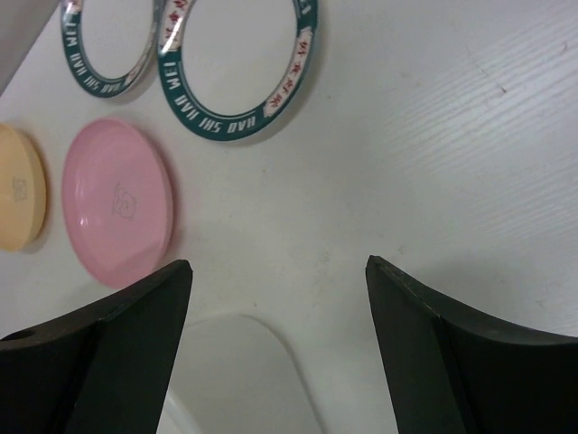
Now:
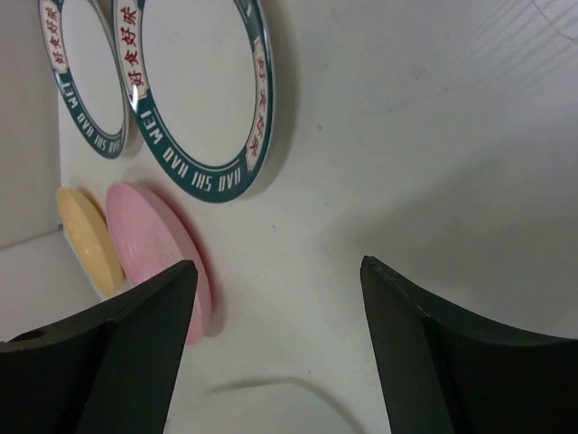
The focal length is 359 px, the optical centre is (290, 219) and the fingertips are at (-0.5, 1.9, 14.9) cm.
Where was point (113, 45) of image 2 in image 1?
[162, 3]
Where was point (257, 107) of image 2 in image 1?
[287, 73]
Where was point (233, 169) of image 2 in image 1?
[247, 118]
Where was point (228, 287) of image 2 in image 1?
[193, 230]
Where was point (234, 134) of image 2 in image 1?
[256, 91]
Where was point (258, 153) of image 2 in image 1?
[280, 105]
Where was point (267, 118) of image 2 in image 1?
[297, 82]
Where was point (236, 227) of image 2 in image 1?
[225, 171]
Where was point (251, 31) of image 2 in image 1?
[302, 23]
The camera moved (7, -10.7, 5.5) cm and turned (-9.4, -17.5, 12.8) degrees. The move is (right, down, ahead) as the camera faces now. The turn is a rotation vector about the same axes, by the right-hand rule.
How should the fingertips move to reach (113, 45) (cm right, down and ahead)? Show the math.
Same point in image 1: (162, 3)
Lens distortion: small
Without the rotation = (162, 3) rotated by (9.4, 17.5, -12.8) degrees = (217, -39)
Parallax in x = 217 − 113 = 104 px
Pixels from centre = 217 − 290 = -73 px
Depth = (focal length × move right − pixels from centre × move ahead) / parallax = (359 × 7 − (-73) × 5.5) / 104 = (2513 − (-401.5)) / 104 = 2914.5 / 104 = 28.0 cm
Right of the camera ≈ -14.1 cm
Down from the camera ≈ -13.8 cm
Offset = (right, down, depth) − fingertips = (-14.1, -13.8, 28.0) − (-0.5, 1.9, 14.9) = (-13.6, -15.7, 13.1) cm
Between the fingers? no
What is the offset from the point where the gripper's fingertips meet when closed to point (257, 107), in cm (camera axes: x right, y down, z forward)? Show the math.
Same point in image 1: (287, 73)
Lens distortion: small
Without the rotation = (287, 73) rotated by (9.4, 17.5, -12.8) degrees = (359, -15)
Parallax in y = -15 − 107 = -122 px
Pixels from centre = -15 − 219 = -234 px
Depth = (focal length × move down − pixels from centre × move ahead) / parallax = (359 × (-10.7) − (-234) × 5.5) / (-122) = (-3841.3 − (-1287)) / (-122) = -2554.3 / (-122) = 20.9 cm
Right of the camera = (x − centre x) × depth / focal length = (257 − 290) × 20.9 / 359 = -1.9 cm
Down from the camera = (y − centre y) × depth / focal length = (107 − 219) × 20.9 / 359 = -6.5 cm
Offset = (right, down, depth) − fingertips = (-1.9, -6.5, 20.9) − (-0.5, 1.9, 14.9) = (-1.4, -8.4, 6.0) cm
Between the fingers? no
